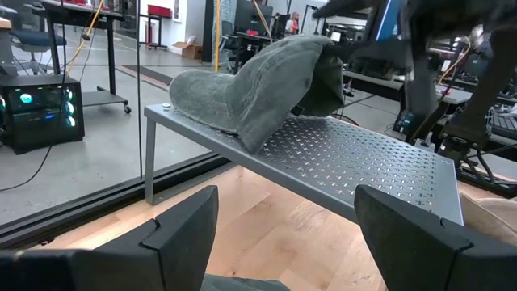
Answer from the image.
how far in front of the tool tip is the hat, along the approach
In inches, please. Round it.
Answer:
6 in.
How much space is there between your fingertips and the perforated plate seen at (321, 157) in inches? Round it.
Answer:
7 in.
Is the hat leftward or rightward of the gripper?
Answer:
Right.
